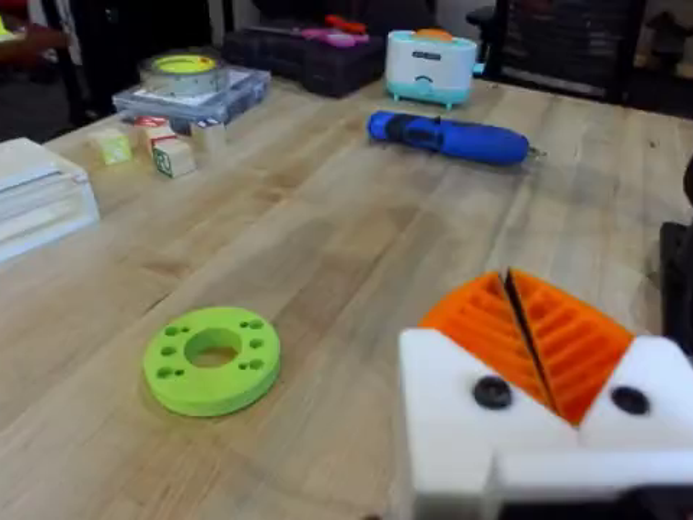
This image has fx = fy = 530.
What's the depth of point (461, 71) in this frame?
1) 77.2cm
2) 34.5cm
3) 51.6cm
1)
What's the depth of point (627, 327) in this frame?
1) 42.1cm
2) 26.5cm
1)
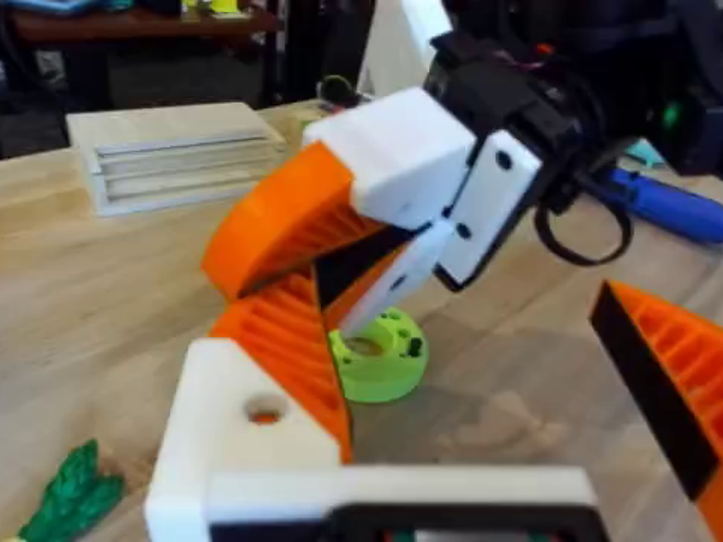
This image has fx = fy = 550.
What's the depth of point (110, 194) in this frame?
1) 23.2cm
2) 106.3cm
3) 49.7cm
4) 10.9cm
3)
What's the depth of point (693, 456) in this frame?
1) 49.8cm
2) 6.0cm
3) 24.6cm
4) 12.1cm
4)
